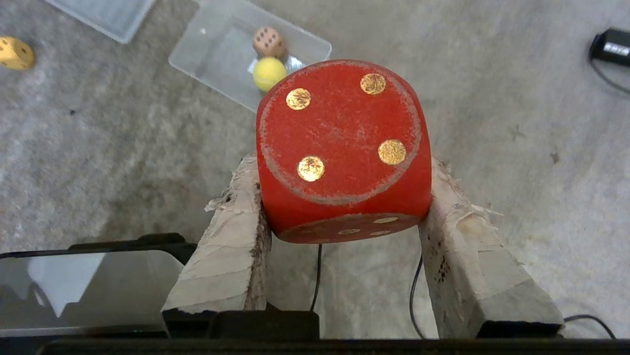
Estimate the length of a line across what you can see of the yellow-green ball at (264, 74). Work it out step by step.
True span: about 6.4 cm
Edges: (255, 83), (280, 61)
Span in the image = sqrt((280 - 255)^2 + (83 - 61)^2) = 33 px
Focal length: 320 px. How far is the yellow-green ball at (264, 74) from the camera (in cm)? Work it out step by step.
Depth = focal length * true span / span in the image = 320 * 6.4 / 33 = 62.1 cm
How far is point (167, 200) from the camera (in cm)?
64.4
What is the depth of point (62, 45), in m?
0.69
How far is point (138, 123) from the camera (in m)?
0.66
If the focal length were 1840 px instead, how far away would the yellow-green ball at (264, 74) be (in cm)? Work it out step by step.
Depth = focal length * true span / span in the image = 1840 * 6.4 / 33 = 356.8 cm
